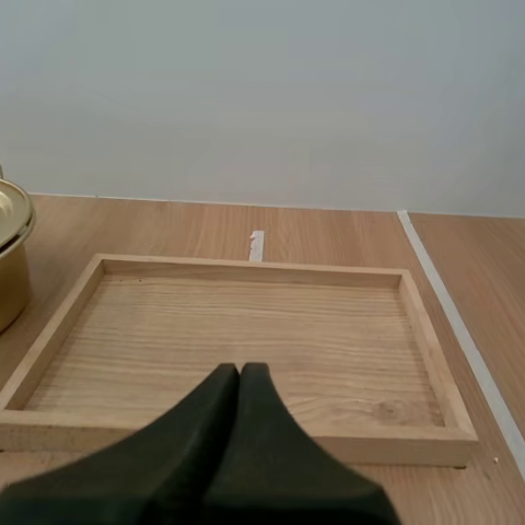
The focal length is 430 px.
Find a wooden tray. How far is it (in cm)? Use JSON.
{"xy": [142, 327], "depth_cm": 30.0}
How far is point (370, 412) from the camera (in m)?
0.253
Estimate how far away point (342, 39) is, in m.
0.390
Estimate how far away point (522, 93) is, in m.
0.419
